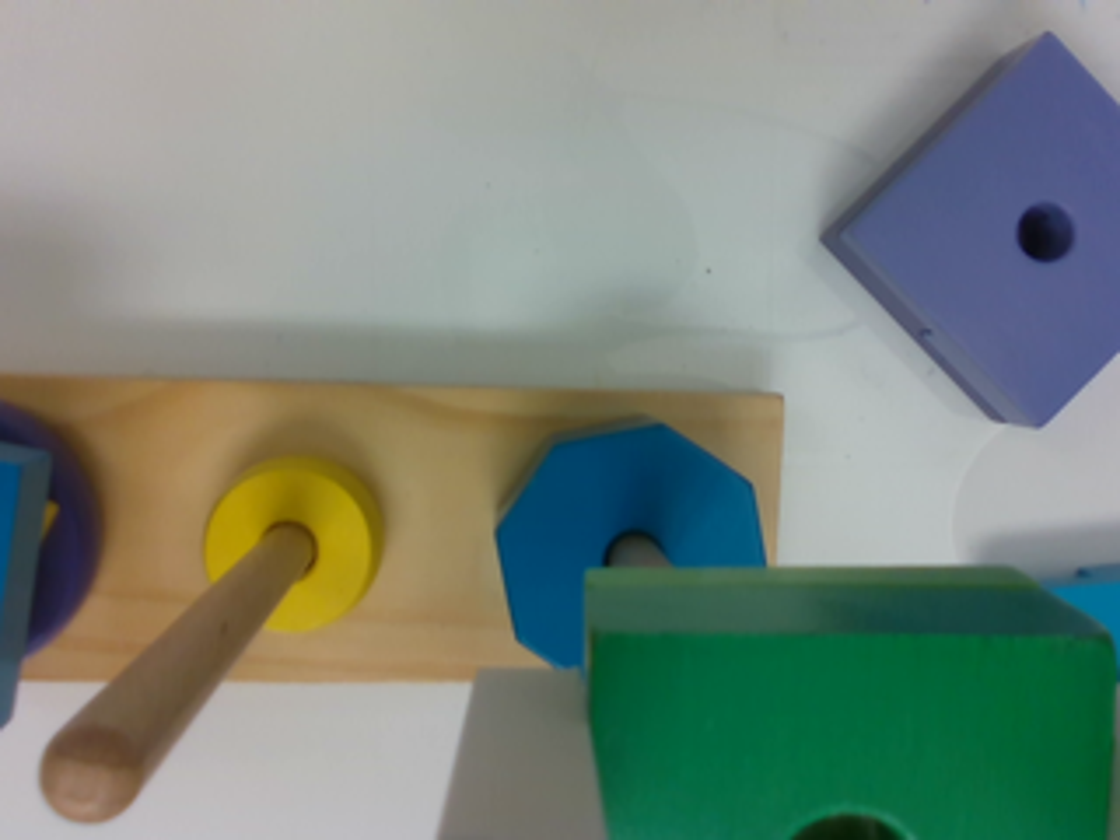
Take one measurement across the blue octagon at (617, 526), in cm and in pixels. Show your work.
Actual size ≈ 6.6 cm
Edge pixels: (506, 588), (727, 467)
Size in the image = √((727 - 506)² + (588 - 467)²) = 252 px
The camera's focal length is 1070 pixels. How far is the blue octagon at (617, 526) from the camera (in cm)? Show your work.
Distance from the camera = focal length × actual size / size in the image = 1070 × 6.6 / 252 = 28.0 cm
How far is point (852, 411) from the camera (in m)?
0.33
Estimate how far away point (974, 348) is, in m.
0.31
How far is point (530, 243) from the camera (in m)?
0.32
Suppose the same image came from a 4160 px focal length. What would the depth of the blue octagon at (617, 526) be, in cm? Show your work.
Distance from the camera = focal length × actual size / size in the image = 4160 × 6.6 / 252 = 109.0 cm
